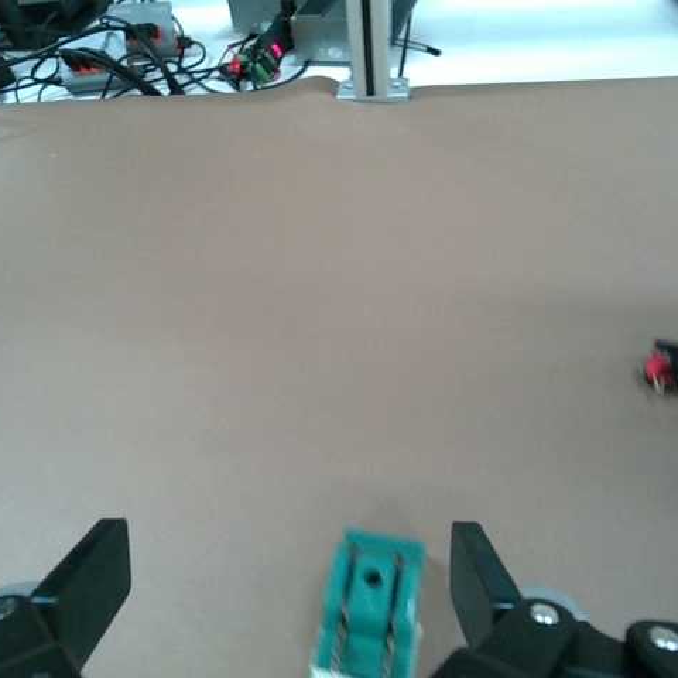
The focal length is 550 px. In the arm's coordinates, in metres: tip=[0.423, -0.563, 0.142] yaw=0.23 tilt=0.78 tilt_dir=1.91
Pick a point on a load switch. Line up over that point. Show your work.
Load switch: pixel (369, 601)
Going straight down, the gripper lands at: (330, 632)
Error right in the picture ≈ 0.020 m
Error up in the picture ≈ 0.010 m
Picture right, in the arm's axes = (cos(yaw), sin(yaw)) = (cos(0.23), sin(0.23)) = (0.974, 0.228)
Picture up, in the arm's axes = (-sin(yaw), cos(yaw)) = (-0.228, 0.974)
Move = error right * picture right + error up * picture up = 0.020 * (0.974, 0.228) + 0.010 * (-0.228, 0.974) = (0.017, 0.014) m
New position = tip + move = (0.423, -0.563) + (0.017, 0.014) = (0.440, -0.549) m
Distance to move = sqrt(0.017^2 + 0.014^2) = 0.022 m
Lined up to begin with (within 0.02 m)? 0.022 >= 0.02, so no
